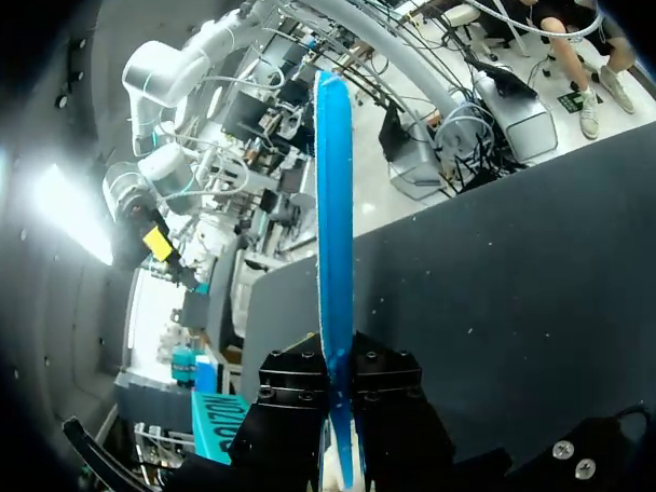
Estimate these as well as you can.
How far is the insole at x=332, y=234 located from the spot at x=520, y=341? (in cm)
16.4 cm
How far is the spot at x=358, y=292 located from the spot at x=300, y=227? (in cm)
198.7 cm
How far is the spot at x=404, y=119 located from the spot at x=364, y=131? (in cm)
112.6 cm
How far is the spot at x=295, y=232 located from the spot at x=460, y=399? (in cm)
221.9 cm
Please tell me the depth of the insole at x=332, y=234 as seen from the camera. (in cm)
7.4 cm
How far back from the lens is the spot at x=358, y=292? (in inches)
11.3 in
